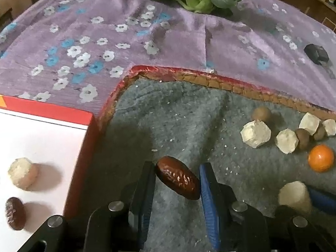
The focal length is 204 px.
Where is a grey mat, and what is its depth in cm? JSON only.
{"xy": [165, 117], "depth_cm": 21.1}
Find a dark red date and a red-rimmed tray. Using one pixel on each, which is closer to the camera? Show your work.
Dark red date: at (178, 177), depth ≈ 11.5 cm
Red-rimmed tray: at (24, 110), depth ≈ 17.4 cm
Comparison: 11.5 < 17.4
Answer: dark red date
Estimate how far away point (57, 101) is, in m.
0.208
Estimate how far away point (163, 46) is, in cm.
28.2
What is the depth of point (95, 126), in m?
0.175
